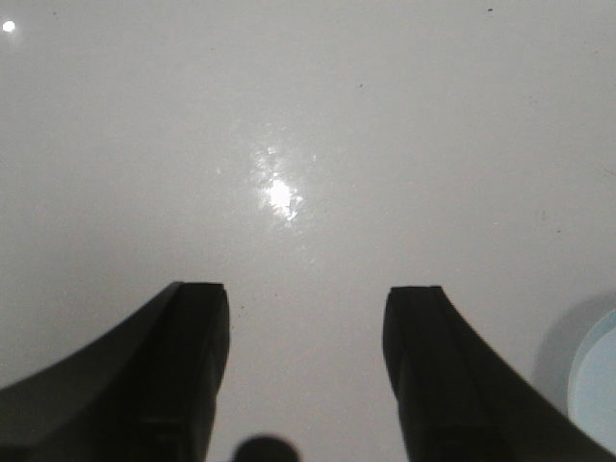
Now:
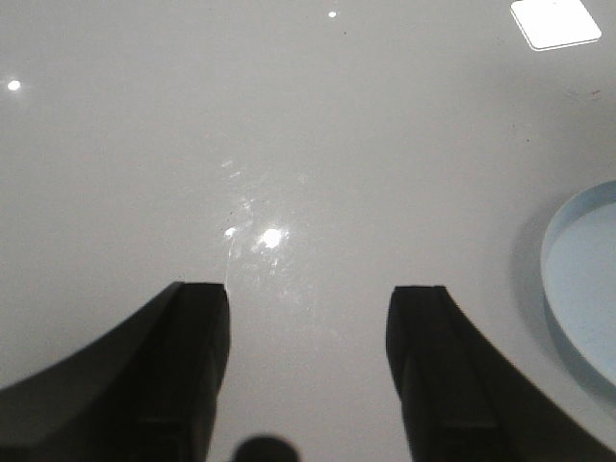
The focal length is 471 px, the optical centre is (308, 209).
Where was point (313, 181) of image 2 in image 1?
[324, 272]
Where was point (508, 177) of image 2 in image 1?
[533, 275]
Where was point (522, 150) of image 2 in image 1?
[548, 241]
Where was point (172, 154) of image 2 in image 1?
[175, 234]
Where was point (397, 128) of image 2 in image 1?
[414, 208]
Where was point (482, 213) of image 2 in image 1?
[504, 318]
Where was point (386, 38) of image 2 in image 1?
[403, 91]
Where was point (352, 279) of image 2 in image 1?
[366, 395]
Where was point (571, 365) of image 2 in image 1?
out of view
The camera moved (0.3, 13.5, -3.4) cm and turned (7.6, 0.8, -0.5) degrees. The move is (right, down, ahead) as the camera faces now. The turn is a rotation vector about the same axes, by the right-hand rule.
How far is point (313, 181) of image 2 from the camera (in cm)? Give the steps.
Match in image 1: (324, 272)
Lens distortion: small
With the camera's turn undone = (324, 272) rotated by (-7.6, -0.8, 0.5) degrees = (317, 337)
Shift in y = 337 - 181 = 156 px
Pixels from centre = 337 - 209 = 128 px
Depth = (focal length * move down - pixels from centre * move ahead) / shift = (471 * 13.5 - 128 * (-3.4)) / 156 = (6358.5 - (-435.2)) / 156 = 6793.7 / 156 = 43.5 cm
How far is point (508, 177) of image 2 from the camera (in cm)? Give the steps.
Match in image 1: (533, 275)
Lens distortion: small
With the camera's turn undone = (533, 275) rotated by (-7.6, -0.8, 0.5) degrees = (530, 342)
Shift in y = 342 - 177 = 165 px
Pixels from centre = 342 - 209 = 133 px
Depth = (focal length * move down - pixels from centre * move ahead) / shift = (471 * 13.5 - 133 * (-3.4)) / 165 = (6358.5 - (-452.2)) / 165 = 6810.7 / 165 = 41.3 cm
